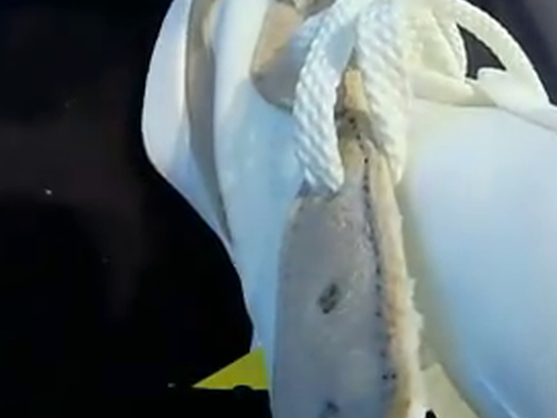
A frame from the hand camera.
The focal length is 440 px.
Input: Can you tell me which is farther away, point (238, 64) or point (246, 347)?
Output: point (246, 347)
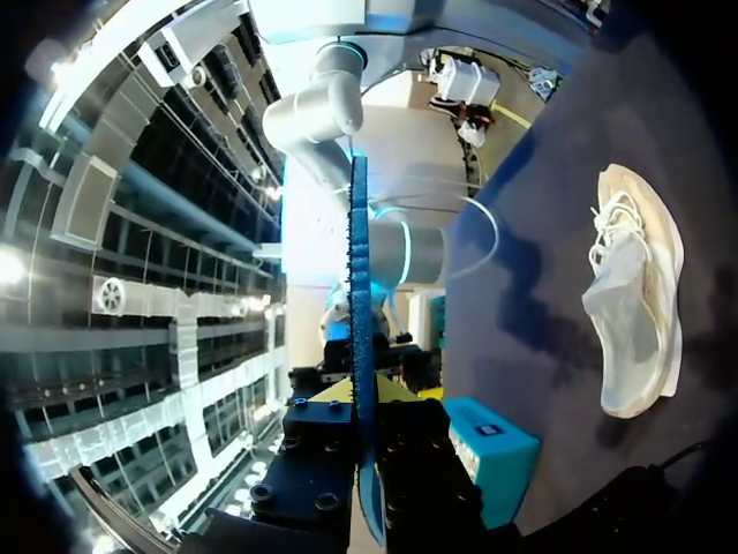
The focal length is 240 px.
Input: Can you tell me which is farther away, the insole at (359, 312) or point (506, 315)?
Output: point (506, 315)
